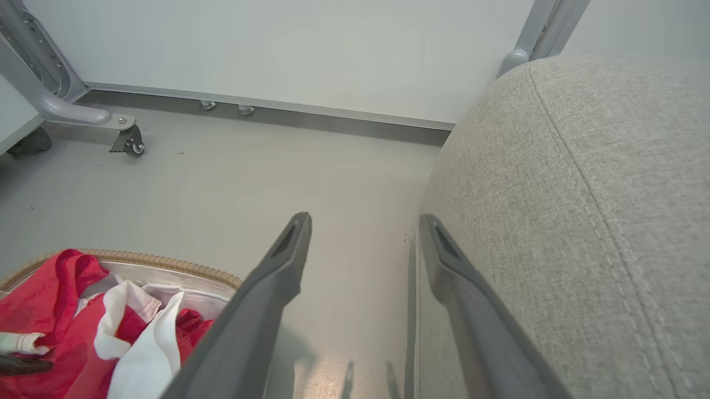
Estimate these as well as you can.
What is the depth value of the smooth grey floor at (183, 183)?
roughly 547 mm
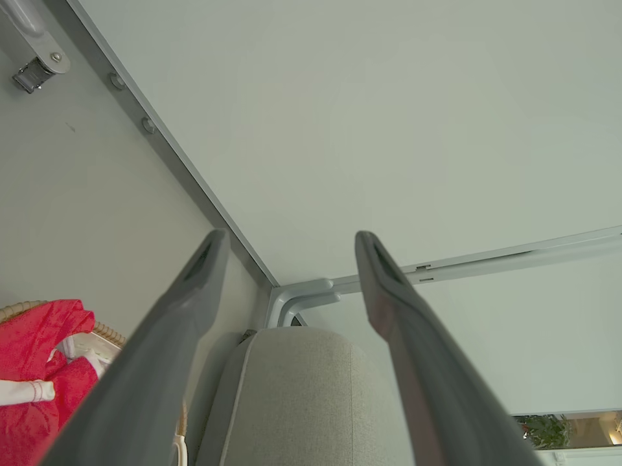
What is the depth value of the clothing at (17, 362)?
roughly 254 mm
